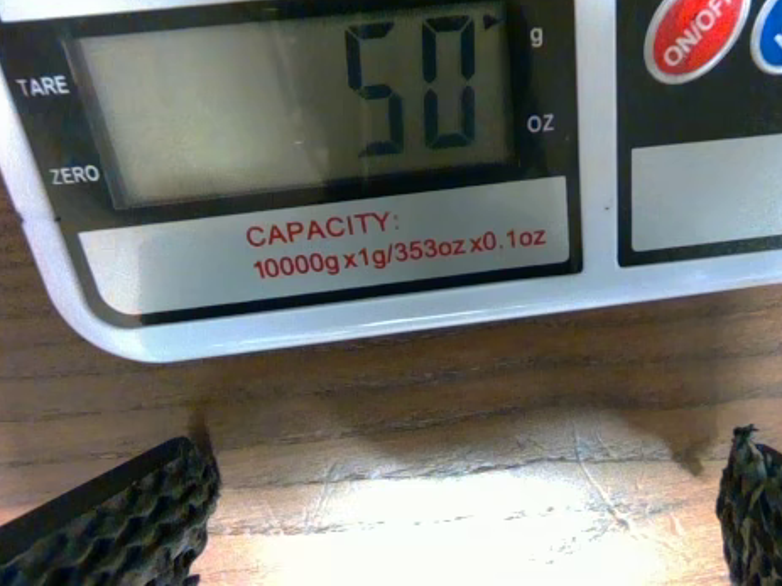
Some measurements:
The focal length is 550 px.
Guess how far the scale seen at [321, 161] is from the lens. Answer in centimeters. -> Roughly 7.1 centimetres.
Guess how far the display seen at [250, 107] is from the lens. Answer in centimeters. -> Roughly 6.8 centimetres.
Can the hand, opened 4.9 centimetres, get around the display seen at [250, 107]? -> Yes.
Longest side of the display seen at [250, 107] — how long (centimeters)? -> Roughly 5.1 centimetres.
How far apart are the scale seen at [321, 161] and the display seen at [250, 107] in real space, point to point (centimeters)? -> Roughly 1.1 centimetres.
